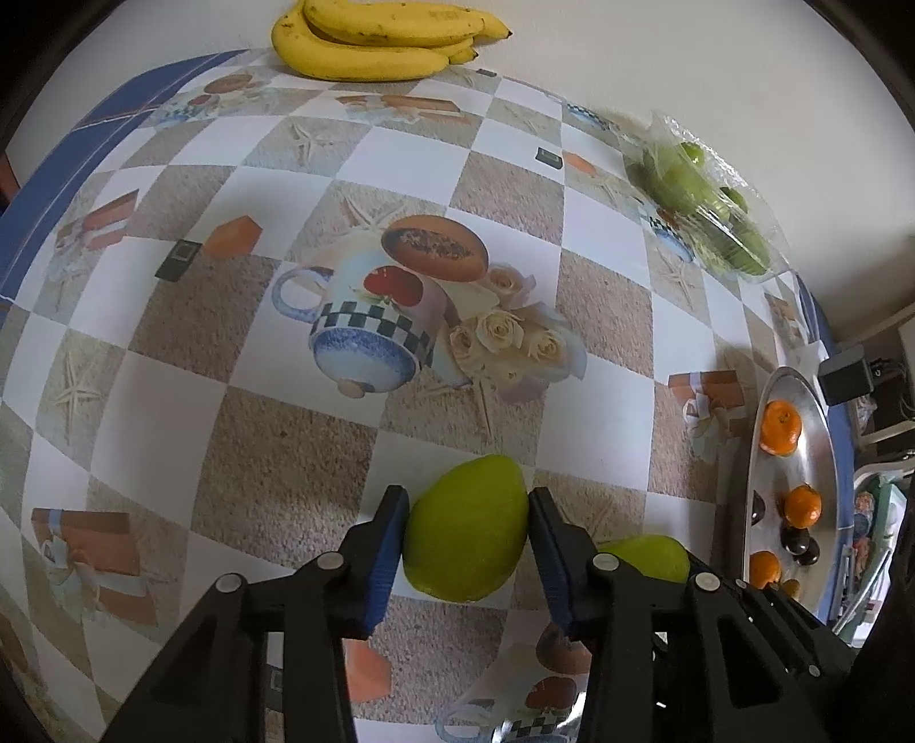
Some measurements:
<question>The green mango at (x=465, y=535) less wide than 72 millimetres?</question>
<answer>Yes</answer>
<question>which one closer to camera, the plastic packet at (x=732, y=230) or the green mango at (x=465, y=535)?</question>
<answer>green mango</answer>
